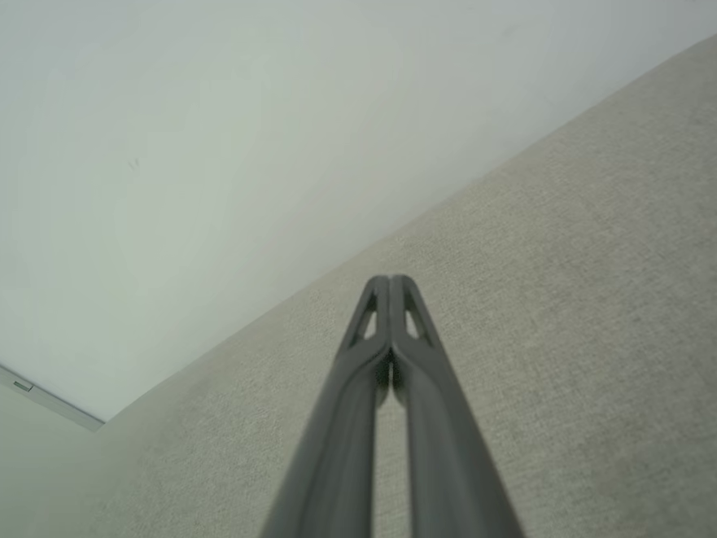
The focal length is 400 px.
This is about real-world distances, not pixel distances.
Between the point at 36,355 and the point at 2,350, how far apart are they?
0.259 feet

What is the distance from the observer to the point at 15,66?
56.8 cm

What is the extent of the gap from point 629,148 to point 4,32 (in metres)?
0.77

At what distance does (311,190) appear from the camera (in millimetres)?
629

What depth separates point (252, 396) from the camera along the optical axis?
1.223 feet

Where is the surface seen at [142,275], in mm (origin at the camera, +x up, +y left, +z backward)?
(-12, 391, -748)

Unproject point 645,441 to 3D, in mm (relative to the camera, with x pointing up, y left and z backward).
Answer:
(-70, -115, -150)

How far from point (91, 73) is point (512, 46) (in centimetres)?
57.5

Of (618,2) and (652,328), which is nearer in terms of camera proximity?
(652,328)

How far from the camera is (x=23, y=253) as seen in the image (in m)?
0.74

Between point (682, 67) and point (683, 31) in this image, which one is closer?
point (682, 67)

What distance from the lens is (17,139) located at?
0.63 metres

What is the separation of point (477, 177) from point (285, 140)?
11.50 inches

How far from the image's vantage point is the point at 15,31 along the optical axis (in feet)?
1.78

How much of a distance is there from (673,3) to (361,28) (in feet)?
1.29

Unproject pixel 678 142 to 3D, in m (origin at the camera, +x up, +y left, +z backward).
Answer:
(0.086, -0.217, -0.251)

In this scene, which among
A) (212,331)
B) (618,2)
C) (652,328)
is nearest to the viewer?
(652,328)

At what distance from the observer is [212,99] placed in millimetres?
569

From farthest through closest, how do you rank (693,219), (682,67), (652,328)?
(682,67) > (693,219) > (652,328)

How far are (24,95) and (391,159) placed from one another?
1.776 feet

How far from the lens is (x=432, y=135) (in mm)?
568

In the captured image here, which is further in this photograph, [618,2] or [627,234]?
[618,2]

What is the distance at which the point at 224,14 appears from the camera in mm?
511
